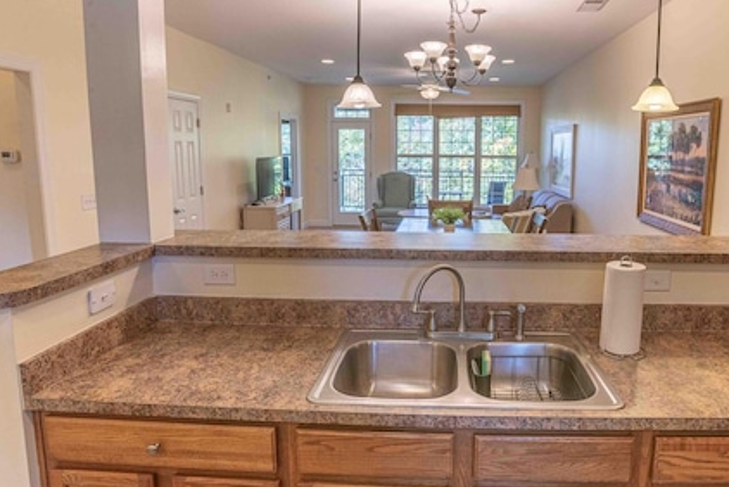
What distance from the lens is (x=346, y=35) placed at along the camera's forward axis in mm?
4873

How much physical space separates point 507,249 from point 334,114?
8.00m

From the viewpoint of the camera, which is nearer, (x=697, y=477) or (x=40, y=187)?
(x=697, y=477)

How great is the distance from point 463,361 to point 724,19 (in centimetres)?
264

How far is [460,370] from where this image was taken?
1.52m

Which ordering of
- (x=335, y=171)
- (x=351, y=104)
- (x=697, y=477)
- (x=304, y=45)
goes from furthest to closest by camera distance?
(x=335, y=171)
(x=304, y=45)
(x=351, y=104)
(x=697, y=477)

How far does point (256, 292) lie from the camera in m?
1.90

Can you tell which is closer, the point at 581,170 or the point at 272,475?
the point at 272,475

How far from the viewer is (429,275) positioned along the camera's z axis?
5.44 ft

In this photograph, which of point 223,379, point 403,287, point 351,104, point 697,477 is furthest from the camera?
point 351,104

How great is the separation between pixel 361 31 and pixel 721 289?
13.0 feet

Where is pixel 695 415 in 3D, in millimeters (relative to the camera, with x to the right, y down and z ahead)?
(807, 419, 1131)

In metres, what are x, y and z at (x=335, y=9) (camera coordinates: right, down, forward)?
(-0.21, -1.87, 3.94)

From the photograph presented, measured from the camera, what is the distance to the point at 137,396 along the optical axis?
139 cm

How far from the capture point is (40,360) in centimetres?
145

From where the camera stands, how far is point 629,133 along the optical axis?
4.07 m

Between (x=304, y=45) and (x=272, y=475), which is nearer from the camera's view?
(x=272, y=475)

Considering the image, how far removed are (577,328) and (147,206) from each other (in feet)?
5.18

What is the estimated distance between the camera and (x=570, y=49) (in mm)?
5119

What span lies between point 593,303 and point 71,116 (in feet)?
11.5

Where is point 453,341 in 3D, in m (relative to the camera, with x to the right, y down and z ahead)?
(0.31, 0.33, 1.68)

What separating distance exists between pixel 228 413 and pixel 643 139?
12.3 ft

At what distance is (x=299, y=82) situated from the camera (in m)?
8.85
